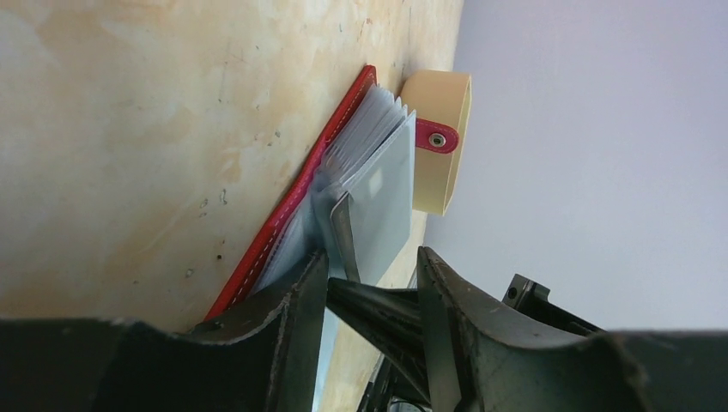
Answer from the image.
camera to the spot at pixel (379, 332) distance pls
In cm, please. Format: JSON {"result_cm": 14.4}
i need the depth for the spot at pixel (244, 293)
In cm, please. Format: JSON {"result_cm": 10.6}
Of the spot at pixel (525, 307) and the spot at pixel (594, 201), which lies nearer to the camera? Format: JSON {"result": "spot at pixel (525, 307)"}
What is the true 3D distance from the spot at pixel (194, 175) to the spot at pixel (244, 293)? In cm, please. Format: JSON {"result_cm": 4.1}
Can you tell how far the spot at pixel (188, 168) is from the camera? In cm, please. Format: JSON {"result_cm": 7.8}
